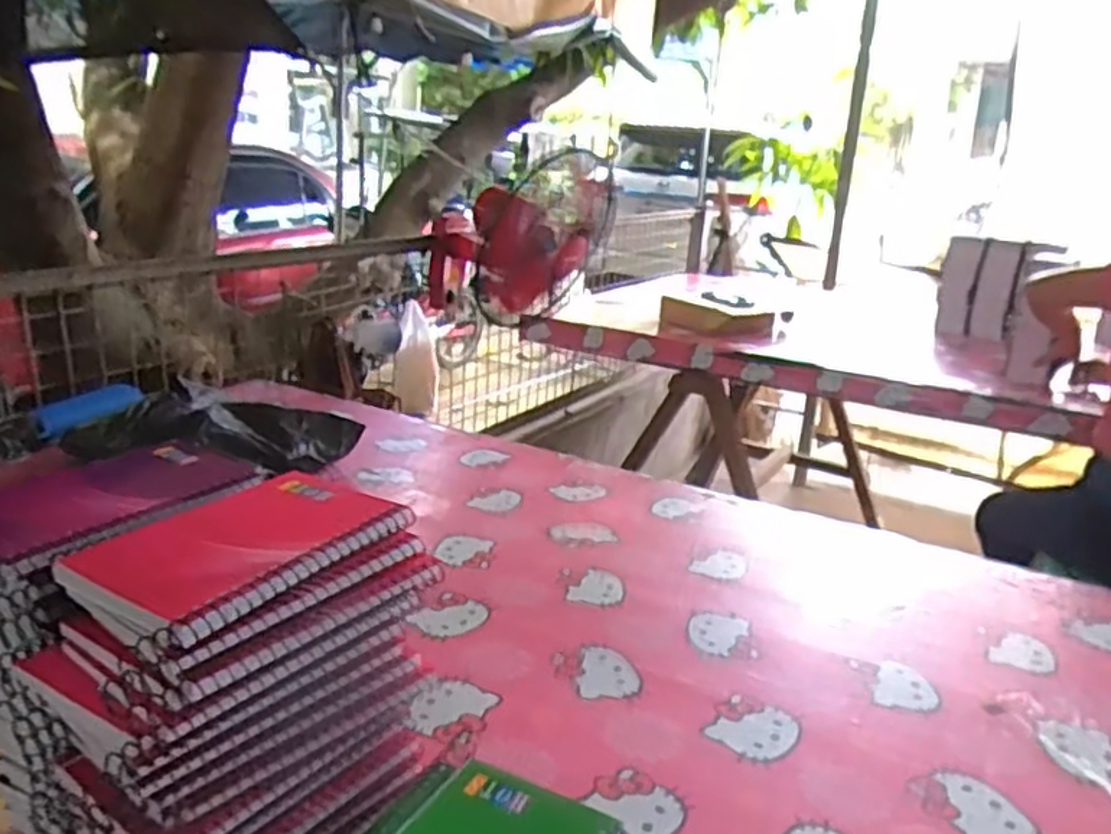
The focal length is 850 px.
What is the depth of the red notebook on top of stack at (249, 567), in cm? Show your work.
Opposite edges: (96, 621), (409, 507)
Real size ≈ 15.3 cm
Size in the image = √((409 - 96)² + (621 - 507)²) = 333 px
Distance from the camera = focal length × real size / size in the image = 850 × 15.3 / 333 = 39.1 cm
